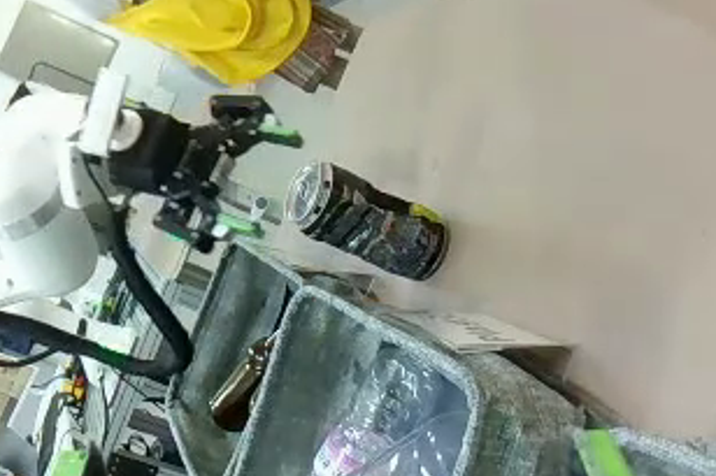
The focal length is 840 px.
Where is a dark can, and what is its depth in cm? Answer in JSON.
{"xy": [335, 205], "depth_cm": 63.6}
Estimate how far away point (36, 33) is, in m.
5.410
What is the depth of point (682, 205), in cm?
45.5
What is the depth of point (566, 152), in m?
0.585
